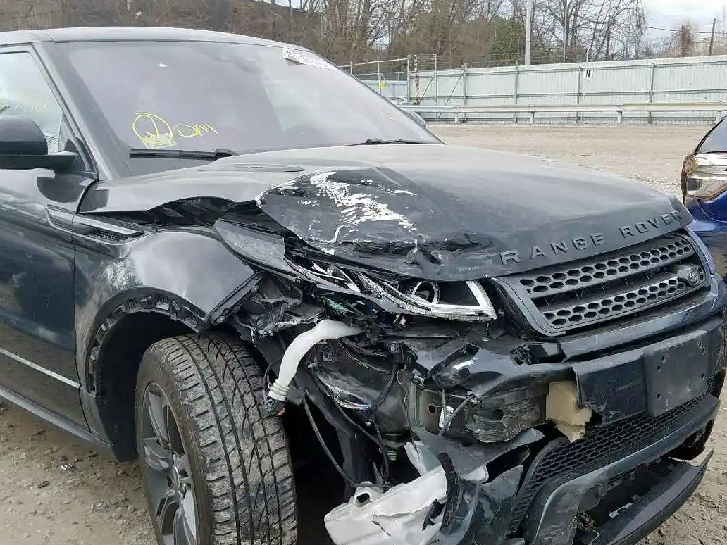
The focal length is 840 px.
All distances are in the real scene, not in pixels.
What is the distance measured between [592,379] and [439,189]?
2.22 feet

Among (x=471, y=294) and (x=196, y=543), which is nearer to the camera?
(x=471, y=294)

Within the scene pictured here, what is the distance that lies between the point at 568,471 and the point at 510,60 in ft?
157

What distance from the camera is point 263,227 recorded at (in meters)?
2.33

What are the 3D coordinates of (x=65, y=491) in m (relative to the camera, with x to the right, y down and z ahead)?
(-1.27, 0.94, 3.47)

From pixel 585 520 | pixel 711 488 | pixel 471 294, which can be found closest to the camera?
pixel 471 294

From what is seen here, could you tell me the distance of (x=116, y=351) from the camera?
9.17ft

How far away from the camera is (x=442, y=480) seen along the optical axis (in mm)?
2041

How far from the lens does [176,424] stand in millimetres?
2453

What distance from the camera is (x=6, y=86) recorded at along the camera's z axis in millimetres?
3398

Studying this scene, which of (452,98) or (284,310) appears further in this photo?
(452,98)

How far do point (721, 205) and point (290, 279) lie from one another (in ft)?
9.62

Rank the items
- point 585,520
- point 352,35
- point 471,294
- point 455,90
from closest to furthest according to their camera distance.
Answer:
point 471,294, point 585,520, point 455,90, point 352,35

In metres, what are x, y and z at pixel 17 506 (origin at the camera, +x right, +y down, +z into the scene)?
(-1.44, 0.98, 3.36)

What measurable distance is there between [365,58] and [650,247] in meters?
46.3

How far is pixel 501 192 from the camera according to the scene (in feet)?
7.91

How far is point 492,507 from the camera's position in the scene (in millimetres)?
2001

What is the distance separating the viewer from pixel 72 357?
114 inches

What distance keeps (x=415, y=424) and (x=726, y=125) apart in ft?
10.8

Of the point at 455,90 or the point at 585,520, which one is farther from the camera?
the point at 455,90

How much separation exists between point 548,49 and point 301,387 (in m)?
51.9

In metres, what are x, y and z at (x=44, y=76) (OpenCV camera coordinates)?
(-1.21, -0.74, 3.14)

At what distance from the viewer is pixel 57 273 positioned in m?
2.90
